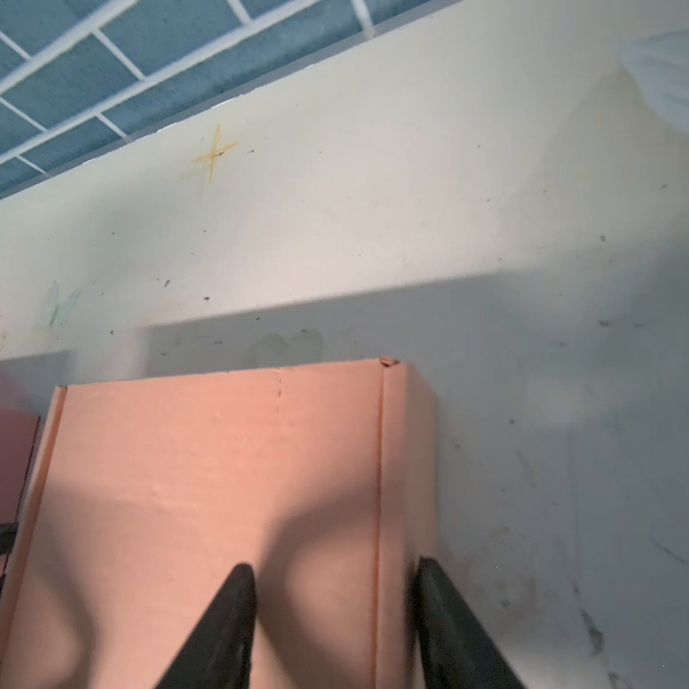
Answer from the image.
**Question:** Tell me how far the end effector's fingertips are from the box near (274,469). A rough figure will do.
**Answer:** 3cm

